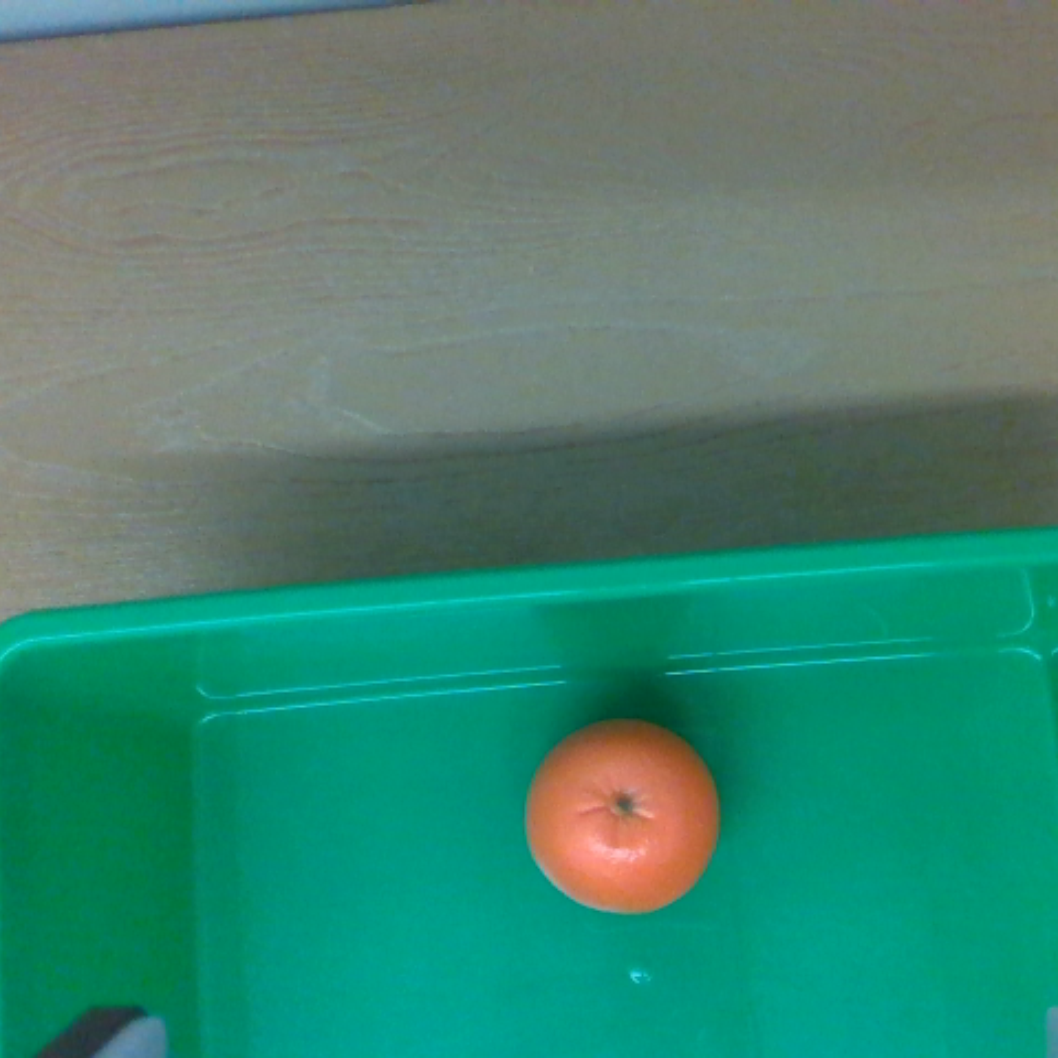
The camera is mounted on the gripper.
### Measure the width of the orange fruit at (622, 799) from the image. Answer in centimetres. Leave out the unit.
6.8

